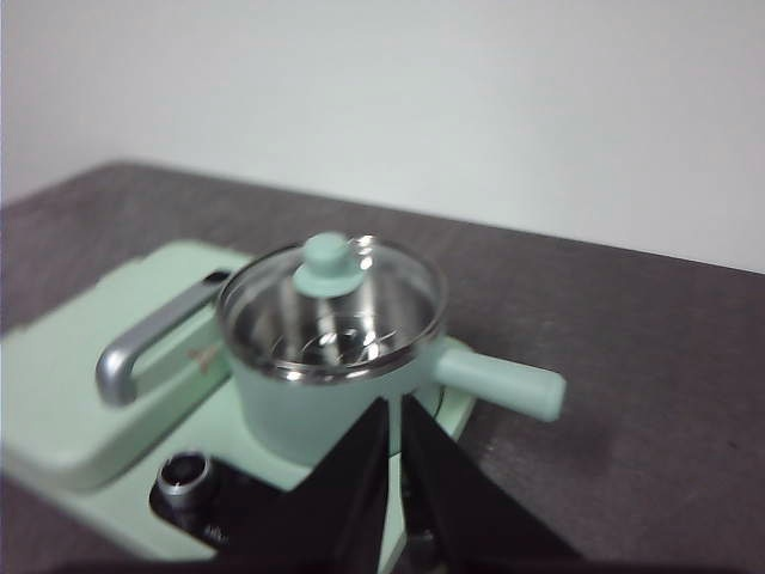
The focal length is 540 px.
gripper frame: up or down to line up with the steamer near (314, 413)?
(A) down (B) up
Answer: (A)
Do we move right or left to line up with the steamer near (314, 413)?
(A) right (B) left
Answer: (B)
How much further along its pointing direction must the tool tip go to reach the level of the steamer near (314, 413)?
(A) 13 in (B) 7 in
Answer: (B)
